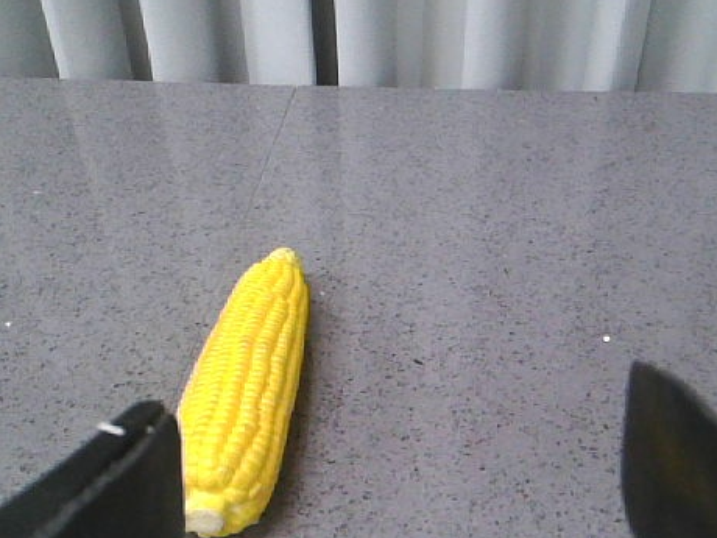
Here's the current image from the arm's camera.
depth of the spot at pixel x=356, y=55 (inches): 27.5
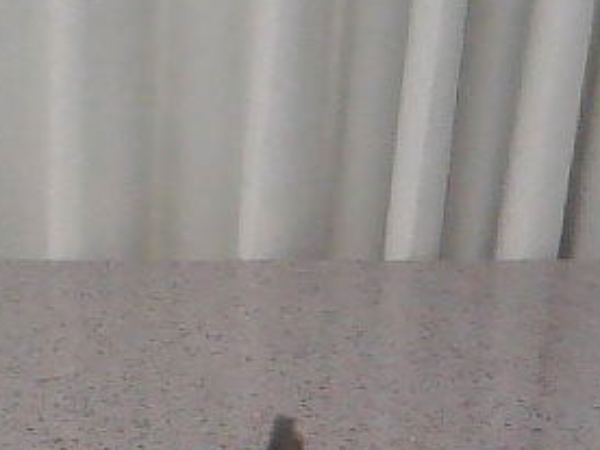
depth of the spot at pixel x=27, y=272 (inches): 27.6
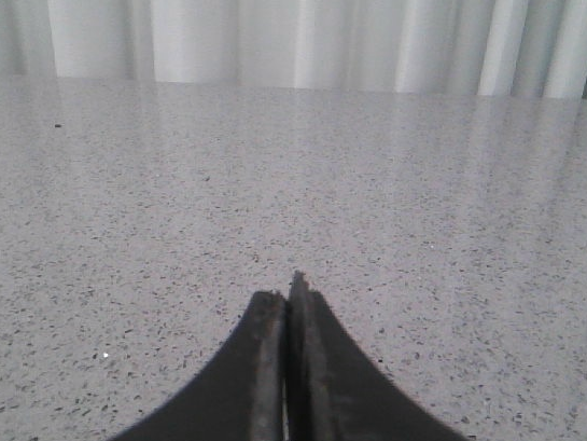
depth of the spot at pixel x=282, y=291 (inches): 10.5
